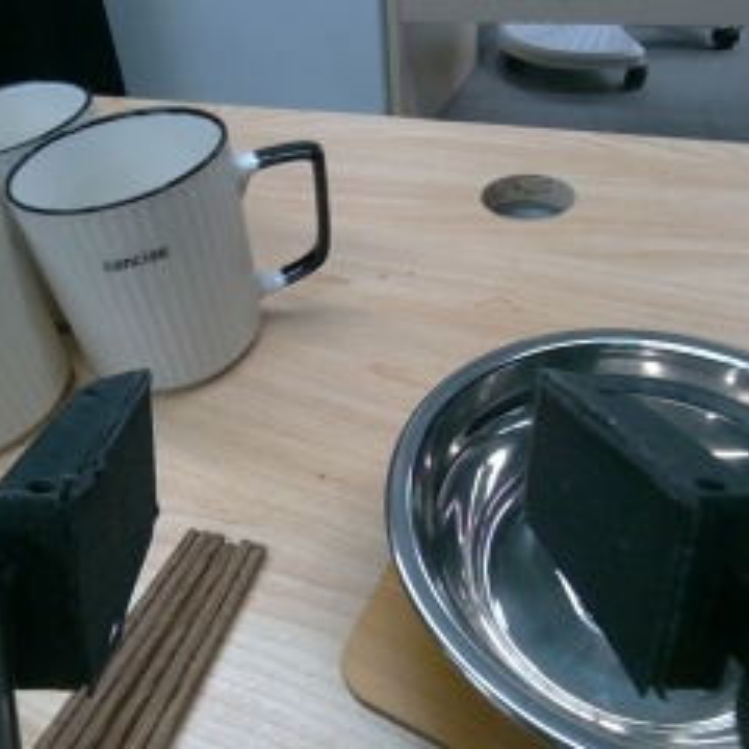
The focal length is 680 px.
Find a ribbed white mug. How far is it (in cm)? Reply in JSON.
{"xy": [113, 273], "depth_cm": 25.1}
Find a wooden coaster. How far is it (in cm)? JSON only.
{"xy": [404, 678], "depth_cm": 19.4}
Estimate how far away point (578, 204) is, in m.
0.360
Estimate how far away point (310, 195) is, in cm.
41.0
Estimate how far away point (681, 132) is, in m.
1.524
